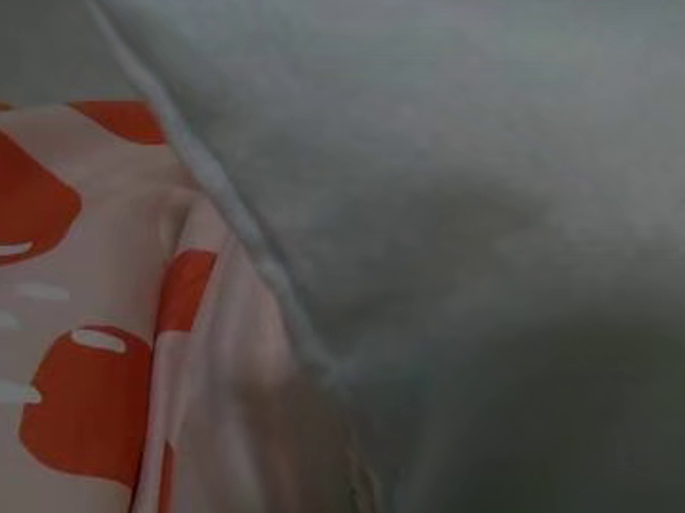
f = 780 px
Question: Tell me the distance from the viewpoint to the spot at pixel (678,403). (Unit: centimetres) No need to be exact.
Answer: 6 cm

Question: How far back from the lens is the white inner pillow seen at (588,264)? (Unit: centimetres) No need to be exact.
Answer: 6 cm

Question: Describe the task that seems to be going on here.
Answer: Soft fabric items, possibly a pillow and its cover, seem to be being handled.

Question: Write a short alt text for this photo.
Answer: Dim close-up of plain and patterned fabric

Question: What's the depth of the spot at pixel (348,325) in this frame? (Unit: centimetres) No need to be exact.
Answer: 6 cm

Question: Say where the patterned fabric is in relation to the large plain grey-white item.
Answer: to its left

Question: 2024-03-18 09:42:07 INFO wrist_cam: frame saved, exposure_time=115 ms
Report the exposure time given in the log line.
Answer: The exposure time is 115 ms.

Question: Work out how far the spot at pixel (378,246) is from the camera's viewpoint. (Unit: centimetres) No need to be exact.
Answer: 6 cm

